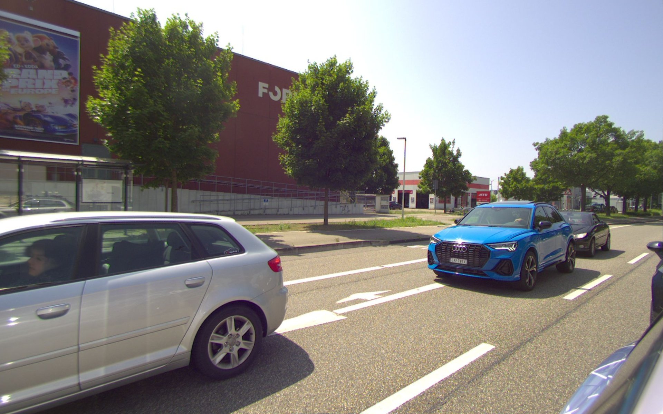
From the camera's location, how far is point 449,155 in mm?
39369

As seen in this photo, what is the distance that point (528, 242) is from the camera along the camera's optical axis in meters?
6.09

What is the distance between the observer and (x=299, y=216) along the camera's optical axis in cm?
2392

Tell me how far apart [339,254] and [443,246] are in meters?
4.44

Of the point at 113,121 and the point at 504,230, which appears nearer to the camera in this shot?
the point at 504,230

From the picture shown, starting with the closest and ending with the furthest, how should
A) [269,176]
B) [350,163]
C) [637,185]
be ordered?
[350,163] < [269,176] < [637,185]

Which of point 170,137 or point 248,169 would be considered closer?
point 170,137

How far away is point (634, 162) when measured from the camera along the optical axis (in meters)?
35.2

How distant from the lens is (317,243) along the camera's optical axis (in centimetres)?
1143

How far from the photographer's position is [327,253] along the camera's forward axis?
1068 centimetres

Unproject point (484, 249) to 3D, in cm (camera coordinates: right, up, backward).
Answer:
(278, -80, -602)

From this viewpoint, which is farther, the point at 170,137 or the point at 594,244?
the point at 170,137

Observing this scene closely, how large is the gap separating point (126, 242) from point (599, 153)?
42695mm

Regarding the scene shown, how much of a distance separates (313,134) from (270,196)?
1145cm

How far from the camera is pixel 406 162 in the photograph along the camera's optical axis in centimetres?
2355

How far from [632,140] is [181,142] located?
44.5m

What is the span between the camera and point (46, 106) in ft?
63.2

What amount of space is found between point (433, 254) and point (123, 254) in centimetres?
546

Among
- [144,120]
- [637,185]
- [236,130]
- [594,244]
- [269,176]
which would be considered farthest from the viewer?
[637,185]

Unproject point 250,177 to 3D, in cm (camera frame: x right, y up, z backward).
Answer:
(-617, 199, -2769)

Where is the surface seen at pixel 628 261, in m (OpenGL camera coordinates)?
(8.15, -1.52, -9.27)

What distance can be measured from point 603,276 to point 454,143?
33764 mm

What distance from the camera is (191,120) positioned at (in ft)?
38.9
